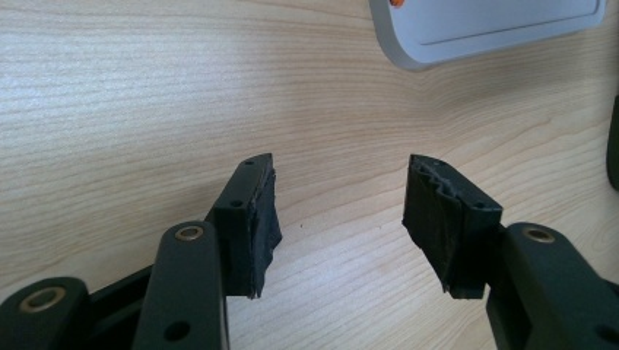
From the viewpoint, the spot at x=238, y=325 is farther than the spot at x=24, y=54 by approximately 3.7 cm.
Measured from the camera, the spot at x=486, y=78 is 20.8 cm away.
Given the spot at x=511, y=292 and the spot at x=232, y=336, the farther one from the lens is the spot at x=232, y=336.
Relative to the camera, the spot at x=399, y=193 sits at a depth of 17.5 cm.
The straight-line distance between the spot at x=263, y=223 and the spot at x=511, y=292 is 6.2 cm.
